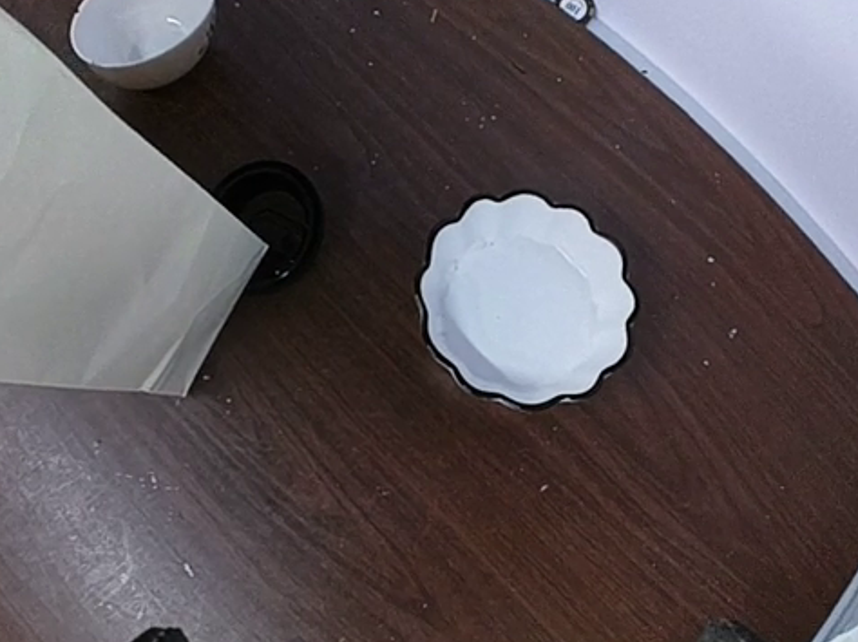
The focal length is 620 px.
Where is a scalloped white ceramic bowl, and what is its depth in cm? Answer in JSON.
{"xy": [527, 299], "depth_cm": 40.3}
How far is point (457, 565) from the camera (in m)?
0.366
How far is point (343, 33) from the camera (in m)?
0.458
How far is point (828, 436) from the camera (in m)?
0.412
